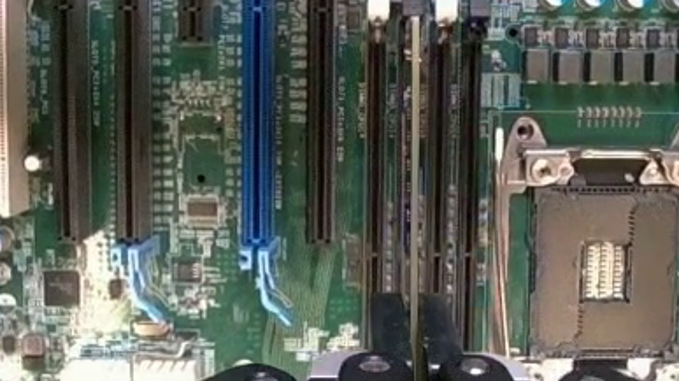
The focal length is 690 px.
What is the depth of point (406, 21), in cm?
21.9
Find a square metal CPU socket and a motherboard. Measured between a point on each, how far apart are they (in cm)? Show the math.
Square metal CPU socket: pixel (606, 243), depth ~ 23.0 cm
Motherboard: pixel (246, 85), depth ~ 21.8 cm
Offset in the image plane ~ 12.9 cm
Depth offset = 23.0 - 21.8 = 1.2 cm
Total distance = sqrt(offset in the image plane**2 + depth offset**2) = sqrt(12.9**2 + 1.2**2) = 13.0 cm
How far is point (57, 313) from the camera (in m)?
0.230
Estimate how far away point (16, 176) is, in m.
0.216
